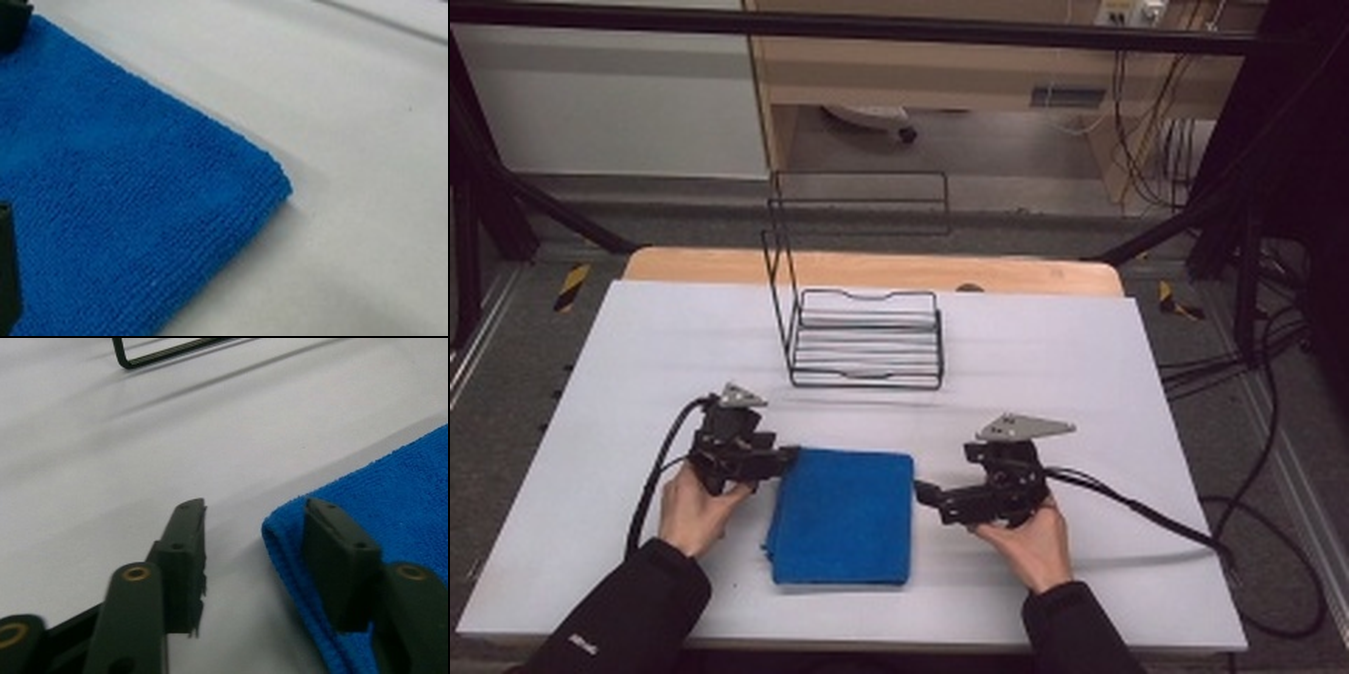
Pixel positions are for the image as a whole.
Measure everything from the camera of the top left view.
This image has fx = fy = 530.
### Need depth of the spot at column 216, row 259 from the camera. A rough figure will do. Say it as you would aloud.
sixteen centimetres

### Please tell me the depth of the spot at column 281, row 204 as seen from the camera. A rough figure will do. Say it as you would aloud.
seventeen centimetres

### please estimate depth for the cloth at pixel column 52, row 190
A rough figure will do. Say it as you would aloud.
eighteen centimetres

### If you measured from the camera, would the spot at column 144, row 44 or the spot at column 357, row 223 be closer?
the spot at column 357, row 223

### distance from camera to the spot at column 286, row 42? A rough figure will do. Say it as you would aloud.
twenty-two centimetres

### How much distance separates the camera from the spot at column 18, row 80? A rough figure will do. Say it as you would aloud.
twenty-two centimetres

